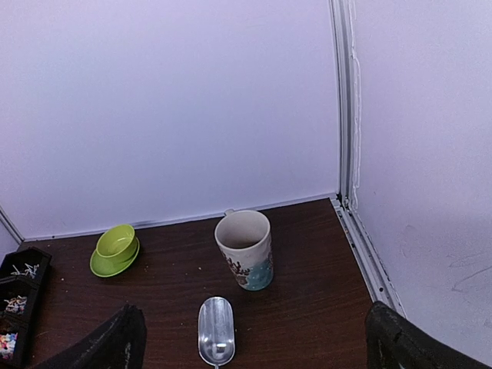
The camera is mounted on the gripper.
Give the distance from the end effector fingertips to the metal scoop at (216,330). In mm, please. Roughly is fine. 344
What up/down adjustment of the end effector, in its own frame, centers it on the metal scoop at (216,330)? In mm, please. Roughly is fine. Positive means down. 284
